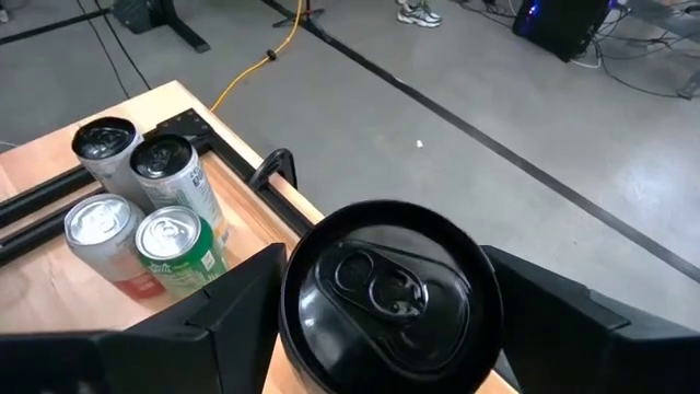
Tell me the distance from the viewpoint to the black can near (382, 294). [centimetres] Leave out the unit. 8.6
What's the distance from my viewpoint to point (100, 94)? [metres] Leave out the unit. 1.833
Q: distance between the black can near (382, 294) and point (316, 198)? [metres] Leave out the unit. 1.468
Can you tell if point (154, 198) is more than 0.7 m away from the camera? No
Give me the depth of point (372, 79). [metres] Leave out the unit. 2.060
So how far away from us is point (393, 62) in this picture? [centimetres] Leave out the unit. 216.9
